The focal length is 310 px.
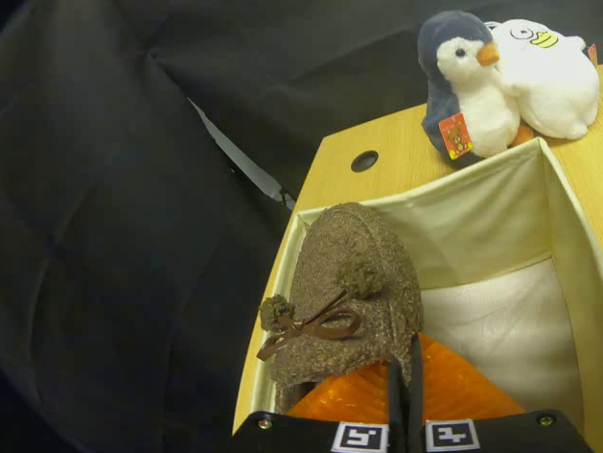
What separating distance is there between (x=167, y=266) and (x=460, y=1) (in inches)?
36.46

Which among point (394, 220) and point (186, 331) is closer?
point (394, 220)

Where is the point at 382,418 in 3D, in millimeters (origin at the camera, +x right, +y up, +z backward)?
(19, -69, -79)

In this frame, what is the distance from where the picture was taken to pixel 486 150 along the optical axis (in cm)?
31.1

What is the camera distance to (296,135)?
0.837m

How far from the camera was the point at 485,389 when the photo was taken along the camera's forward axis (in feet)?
0.262

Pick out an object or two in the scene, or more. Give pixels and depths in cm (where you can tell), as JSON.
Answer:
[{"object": "shoe", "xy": [348, 300], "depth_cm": 13.6}, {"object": "white plush", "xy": [549, 75], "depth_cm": 23.1}, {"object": "box", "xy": [597, 310]}, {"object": "plush penguin", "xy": [465, 89], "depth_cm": 28.1}]

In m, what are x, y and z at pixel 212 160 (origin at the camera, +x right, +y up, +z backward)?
(-0.251, 0.194, -0.818)

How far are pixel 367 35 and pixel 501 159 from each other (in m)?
0.585

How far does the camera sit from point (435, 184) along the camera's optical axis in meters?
0.176

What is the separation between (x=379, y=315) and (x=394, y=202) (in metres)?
0.097

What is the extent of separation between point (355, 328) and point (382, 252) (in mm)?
45

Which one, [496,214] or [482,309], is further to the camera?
[482,309]

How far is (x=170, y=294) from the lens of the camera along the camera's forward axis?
2.362ft

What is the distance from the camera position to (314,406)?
9.1 cm

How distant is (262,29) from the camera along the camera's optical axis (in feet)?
1.959

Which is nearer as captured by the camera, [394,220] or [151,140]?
[394,220]

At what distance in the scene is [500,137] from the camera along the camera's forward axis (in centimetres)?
29.6
